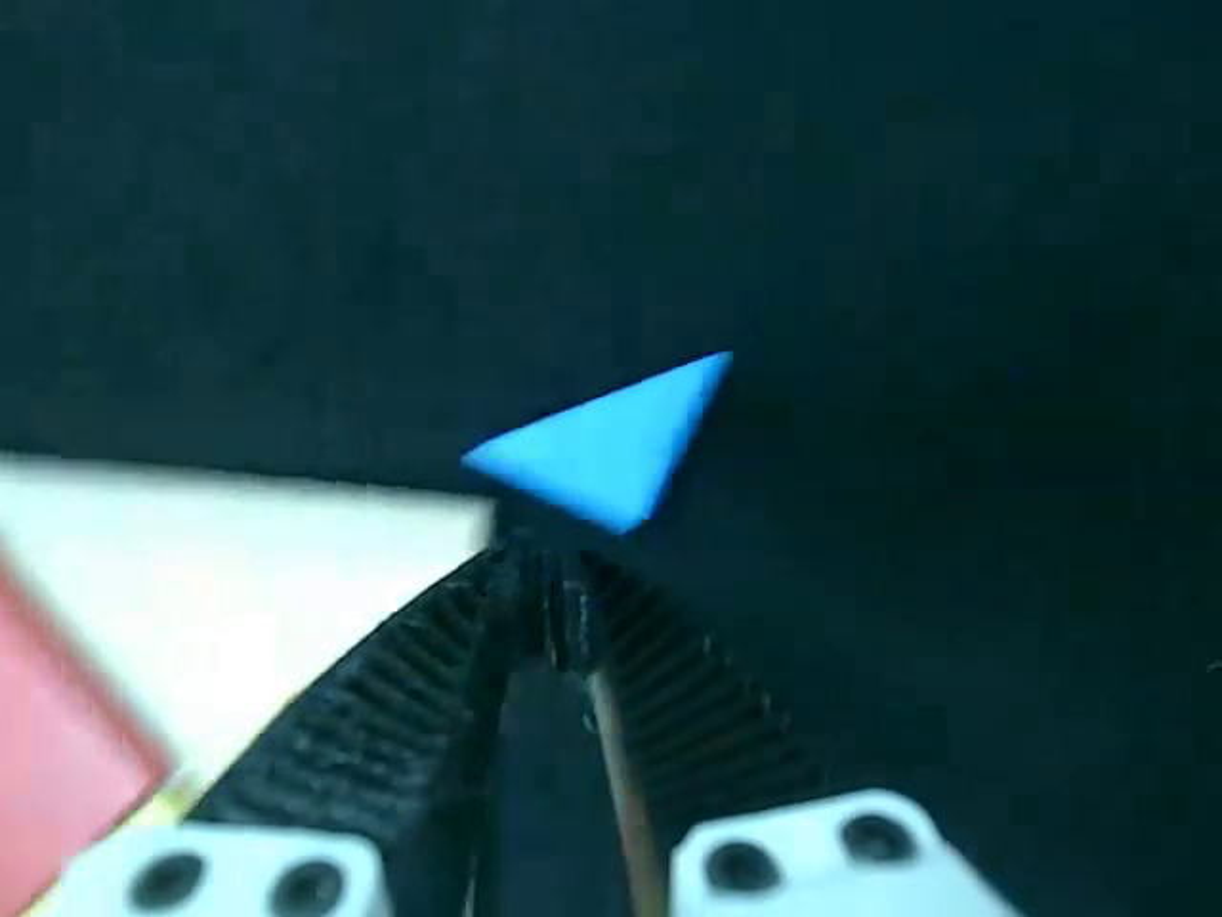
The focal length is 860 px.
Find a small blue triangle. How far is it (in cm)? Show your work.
Pixel: (600, 442)
Opposite edges: (593, 400), (641, 525)
Span in pixels = √((641 − 593)² + (525 − 400)²) = 134 px
Physical span ≈ 2.6 cm
Depth = focal length × physical span / span in pixels = 860 × 2.6 / 134 = 16.7 cm
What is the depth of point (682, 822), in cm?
8.2
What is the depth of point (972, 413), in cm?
16.0
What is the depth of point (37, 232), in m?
0.17
